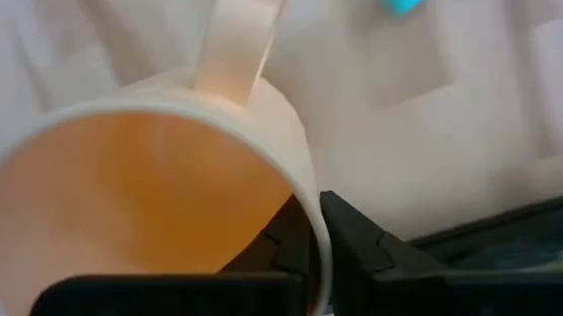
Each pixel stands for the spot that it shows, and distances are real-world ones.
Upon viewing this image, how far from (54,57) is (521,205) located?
11.48 inches

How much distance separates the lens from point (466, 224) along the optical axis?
19.4cm

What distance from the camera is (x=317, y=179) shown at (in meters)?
0.199

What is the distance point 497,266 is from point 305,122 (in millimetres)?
135

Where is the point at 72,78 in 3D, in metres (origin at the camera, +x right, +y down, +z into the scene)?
(-0.127, -0.048, 0.203)

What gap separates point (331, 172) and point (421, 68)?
0.249ft

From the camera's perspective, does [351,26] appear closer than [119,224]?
No

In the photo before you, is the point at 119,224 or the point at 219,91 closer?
the point at 219,91

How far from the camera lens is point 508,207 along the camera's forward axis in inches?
7.43

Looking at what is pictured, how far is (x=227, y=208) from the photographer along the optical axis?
13.7cm

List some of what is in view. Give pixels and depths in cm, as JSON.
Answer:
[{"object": "handle", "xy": [236, 30], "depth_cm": 6.9}]

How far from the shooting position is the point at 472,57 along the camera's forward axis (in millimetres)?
172

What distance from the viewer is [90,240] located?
104 millimetres

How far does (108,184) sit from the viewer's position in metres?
0.112

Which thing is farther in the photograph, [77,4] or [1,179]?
[77,4]

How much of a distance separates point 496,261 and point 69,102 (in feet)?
0.882

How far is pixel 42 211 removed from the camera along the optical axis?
3.50 inches

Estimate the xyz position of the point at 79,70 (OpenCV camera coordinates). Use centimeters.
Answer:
(-12.2, -5.3, 20.1)
